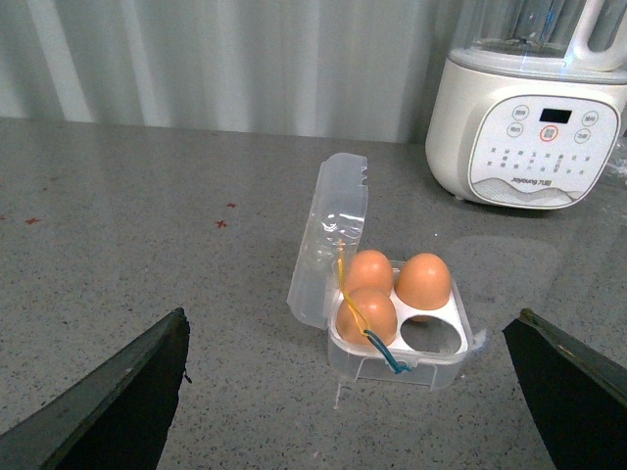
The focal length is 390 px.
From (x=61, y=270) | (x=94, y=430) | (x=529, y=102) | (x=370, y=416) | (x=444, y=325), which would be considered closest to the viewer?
(x=94, y=430)

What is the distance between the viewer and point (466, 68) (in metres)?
0.457

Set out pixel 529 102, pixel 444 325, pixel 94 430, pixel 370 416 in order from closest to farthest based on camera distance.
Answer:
pixel 94 430 < pixel 370 416 < pixel 444 325 < pixel 529 102

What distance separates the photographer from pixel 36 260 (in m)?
0.372

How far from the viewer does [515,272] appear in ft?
1.310

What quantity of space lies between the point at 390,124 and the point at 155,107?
1.433 feet

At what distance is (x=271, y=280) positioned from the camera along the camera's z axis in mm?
365

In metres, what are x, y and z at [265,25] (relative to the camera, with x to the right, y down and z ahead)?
(-0.078, -0.358, 0.646)

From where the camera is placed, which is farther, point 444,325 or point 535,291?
point 535,291

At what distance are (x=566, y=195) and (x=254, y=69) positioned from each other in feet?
1.715

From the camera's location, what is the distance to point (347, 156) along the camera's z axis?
26.1 centimetres

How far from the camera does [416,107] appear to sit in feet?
2.293

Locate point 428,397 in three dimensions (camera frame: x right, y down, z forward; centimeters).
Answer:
(8.0, 10.8, 26.8)

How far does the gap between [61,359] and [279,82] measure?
0.566 metres

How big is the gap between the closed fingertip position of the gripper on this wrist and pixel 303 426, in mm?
173

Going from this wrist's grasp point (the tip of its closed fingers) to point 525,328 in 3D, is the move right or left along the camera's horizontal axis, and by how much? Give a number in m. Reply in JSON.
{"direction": "right", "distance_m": 0.042}

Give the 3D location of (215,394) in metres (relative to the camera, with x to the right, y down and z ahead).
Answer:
(-0.065, 0.102, 0.260)

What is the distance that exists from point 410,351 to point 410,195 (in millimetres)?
318

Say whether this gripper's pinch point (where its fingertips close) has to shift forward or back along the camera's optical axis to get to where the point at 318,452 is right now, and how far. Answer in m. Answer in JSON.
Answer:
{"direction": "forward", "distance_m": 0.129}

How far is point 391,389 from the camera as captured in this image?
0.892 feet

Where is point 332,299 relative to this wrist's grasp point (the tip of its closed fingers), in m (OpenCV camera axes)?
(0.005, 0.018, 0.167)

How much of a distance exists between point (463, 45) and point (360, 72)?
202 mm

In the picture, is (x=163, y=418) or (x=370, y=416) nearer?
(x=163, y=418)

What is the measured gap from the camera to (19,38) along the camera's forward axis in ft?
2.201

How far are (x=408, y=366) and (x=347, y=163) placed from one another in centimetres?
13.8

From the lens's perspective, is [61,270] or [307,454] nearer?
[307,454]

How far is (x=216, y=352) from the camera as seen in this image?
11.42 inches
